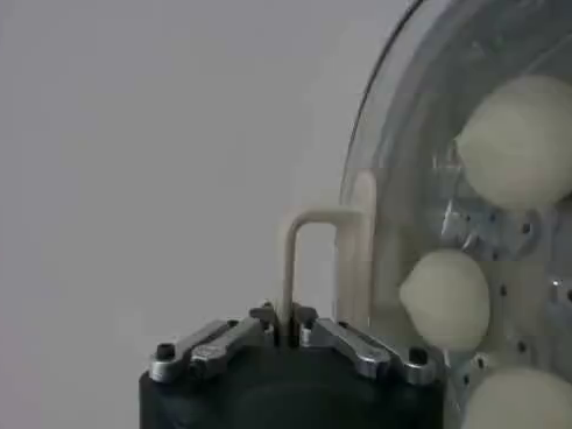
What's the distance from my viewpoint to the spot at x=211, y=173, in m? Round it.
It's about 0.51 m away.
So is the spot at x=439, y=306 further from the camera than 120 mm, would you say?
yep
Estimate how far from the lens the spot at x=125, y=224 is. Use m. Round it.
It's roughly 0.50 m from the lens.
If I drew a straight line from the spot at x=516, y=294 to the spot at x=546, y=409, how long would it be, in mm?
It comes to 76 mm.
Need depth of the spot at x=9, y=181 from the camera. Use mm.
The camera is 483 mm from the spot at x=9, y=181.
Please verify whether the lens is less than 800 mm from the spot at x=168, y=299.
yep
